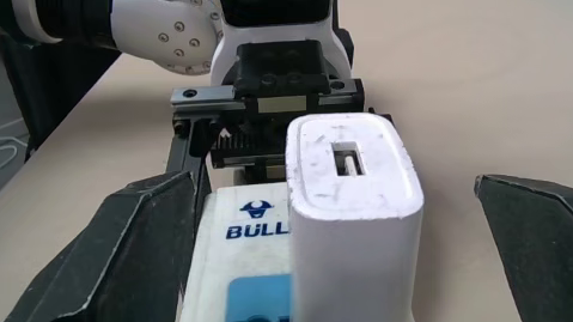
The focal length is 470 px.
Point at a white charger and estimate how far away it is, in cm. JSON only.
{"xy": [353, 237], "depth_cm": 7.7}
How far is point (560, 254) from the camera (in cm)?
7.5
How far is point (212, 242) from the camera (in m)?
0.15
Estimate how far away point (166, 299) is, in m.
0.08
